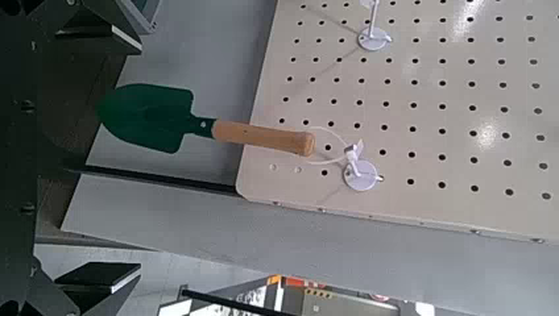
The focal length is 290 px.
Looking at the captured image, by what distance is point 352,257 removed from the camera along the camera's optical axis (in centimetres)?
30.4

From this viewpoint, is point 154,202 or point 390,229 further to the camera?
point 154,202

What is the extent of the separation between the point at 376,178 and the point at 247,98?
206 mm

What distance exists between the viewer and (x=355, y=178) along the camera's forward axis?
296mm

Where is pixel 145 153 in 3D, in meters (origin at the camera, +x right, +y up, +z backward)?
(-0.191, 0.009, -0.403)

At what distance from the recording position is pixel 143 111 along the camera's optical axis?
0.272m

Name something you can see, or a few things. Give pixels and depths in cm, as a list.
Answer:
- trowel [198, 124]: 26.2 cm

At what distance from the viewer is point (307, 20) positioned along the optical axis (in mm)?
379

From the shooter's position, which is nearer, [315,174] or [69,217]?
[315,174]

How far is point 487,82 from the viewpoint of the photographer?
30.3cm

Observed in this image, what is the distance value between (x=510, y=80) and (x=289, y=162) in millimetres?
250

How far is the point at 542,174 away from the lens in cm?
26.5

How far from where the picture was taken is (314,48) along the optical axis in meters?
0.362

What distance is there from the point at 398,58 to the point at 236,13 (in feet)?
0.867

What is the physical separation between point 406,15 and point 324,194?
0.247m

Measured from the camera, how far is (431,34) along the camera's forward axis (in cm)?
33.4

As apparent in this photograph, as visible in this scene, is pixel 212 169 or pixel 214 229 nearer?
pixel 214 229

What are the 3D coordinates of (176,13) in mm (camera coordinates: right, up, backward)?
(-178, 249, -481)
